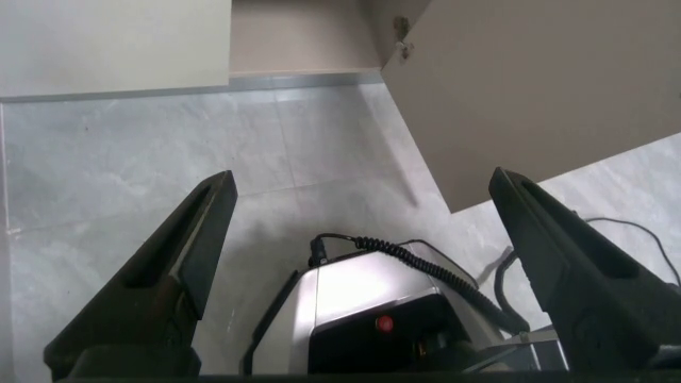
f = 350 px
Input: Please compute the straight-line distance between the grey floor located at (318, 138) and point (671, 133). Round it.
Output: approximately 66 centimetres
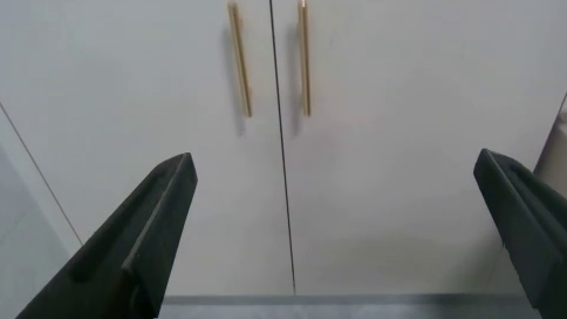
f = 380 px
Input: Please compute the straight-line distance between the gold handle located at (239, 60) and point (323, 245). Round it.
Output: approximately 38 centimetres
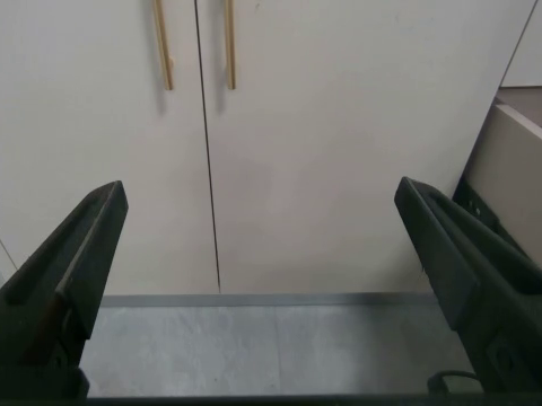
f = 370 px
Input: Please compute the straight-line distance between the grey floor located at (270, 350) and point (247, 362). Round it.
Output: approximately 5 centimetres
